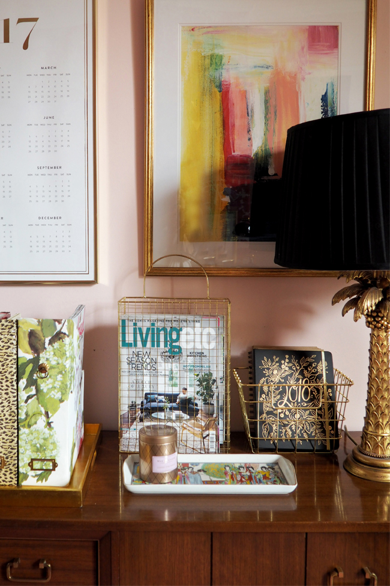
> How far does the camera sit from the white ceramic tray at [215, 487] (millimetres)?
~1068mm
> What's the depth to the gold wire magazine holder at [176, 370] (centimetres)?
~123.8cm
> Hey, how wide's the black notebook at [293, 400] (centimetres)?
~18.8cm
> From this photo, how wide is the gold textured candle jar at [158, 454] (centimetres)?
~7.2cm
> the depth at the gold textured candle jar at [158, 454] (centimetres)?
~108.4cm
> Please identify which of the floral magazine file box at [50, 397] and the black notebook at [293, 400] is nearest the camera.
the floral magazine file box
